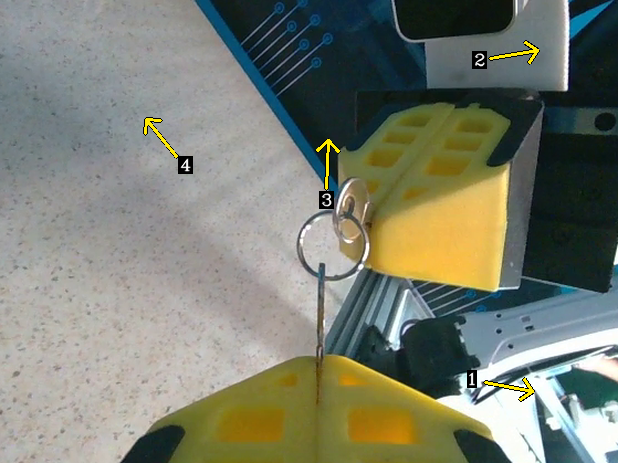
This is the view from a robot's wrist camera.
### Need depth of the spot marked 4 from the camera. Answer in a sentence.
The z-distance from the camera to the spot marked 4 is 0.484 metres.

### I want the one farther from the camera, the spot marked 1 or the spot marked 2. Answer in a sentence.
Of the spot marked 1 and the spot marked 2, the camera is farther from the spot marked 1.

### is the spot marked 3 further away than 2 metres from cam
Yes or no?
No.

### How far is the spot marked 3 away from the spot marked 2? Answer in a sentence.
In the real scene, the spot marked 3 and the spot marked 2 are separated by 0.674 metres, point to point.

